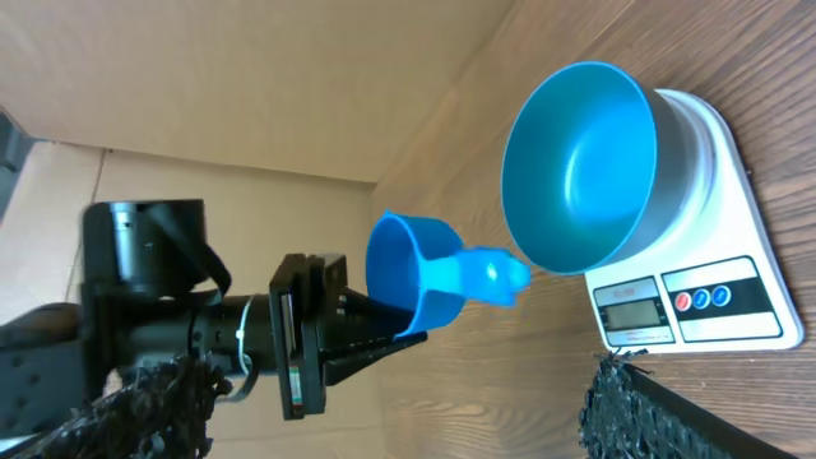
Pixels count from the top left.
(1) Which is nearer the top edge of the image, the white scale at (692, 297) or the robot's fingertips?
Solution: The white scale at (692, 297) is nearer the top of the image than the robot's fingertips.
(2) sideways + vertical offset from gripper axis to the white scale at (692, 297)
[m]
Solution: Move the gripper 0.22 m right and 0.11 m down.
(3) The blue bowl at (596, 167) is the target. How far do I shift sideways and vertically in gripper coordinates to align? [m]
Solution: In the gripper frame, pointing the fingers straight at the blue bowl at (596, 167) calls for a shift of 0.17 m right and 0.04 m down.
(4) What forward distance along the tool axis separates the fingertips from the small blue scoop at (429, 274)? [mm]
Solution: Around 136 mm to go.
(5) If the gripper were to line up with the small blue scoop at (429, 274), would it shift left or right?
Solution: Right, that's it.
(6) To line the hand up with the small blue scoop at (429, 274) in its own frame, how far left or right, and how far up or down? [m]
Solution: It's 0.01 m right and 0.05 m down.
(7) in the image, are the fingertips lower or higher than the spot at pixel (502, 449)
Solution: The fingertips are higher in the image.
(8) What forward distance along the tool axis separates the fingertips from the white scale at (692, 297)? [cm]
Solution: About 19 cm along the axis.
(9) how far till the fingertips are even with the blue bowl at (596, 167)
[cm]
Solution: It's 30 cm.
